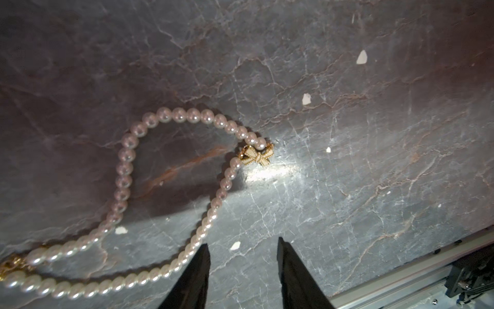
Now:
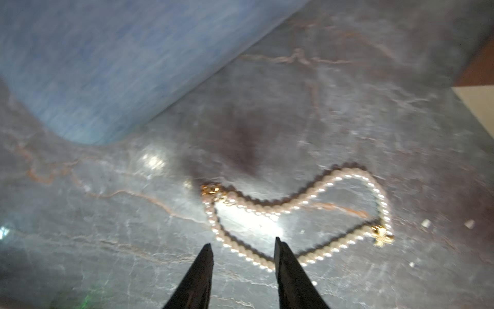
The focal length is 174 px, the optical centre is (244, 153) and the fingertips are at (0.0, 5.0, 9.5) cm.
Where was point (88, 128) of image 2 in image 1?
out of view
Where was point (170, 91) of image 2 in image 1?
out of view
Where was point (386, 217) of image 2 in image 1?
[241, 133]
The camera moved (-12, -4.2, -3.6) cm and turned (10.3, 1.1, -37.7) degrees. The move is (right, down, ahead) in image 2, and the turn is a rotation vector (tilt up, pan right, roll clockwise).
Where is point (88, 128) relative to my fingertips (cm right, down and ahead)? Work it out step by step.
Match in image 1: out of view, so can't triangulate
Depth by eye ≈ 7.8 cm
Right of the camera = (x - centre x) * depth / focal length = (88 - 244) * 7.8 / 174 = -7.0 cm
Down from the camera = (y - centre y) * depth / focal length = (128 - 153) * 7.8 / 174 = -1.1 cm
Offset = (right, down, depth) - fingertips = (-7.0, -1.1, 7.8) - (0.0, 5.0, 9.5) = (-7.0, -6.1, -1.7) cm
Between the fingers? no
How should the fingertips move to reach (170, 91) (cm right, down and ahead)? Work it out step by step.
Match in image 1: out of view, so can't triangulate
Depth by eye ≈ 7.7 cm
Right of the camera = (x - centre x) * depth / focal length = (170 - 244) * 7.7 / 174 = -3.3 cm
Down from the camera = (y - centre y) * depth / focal length = (91 - 153) * 7.7 / 174 = -2.7 cm
Offset = (right, down, depth) - fingertips = (-3.3, -2.7, 7.7) - (0.0, 5.0, 9.5) = (-3.3, -7.7, -1.8) cm
Between the fingers? no
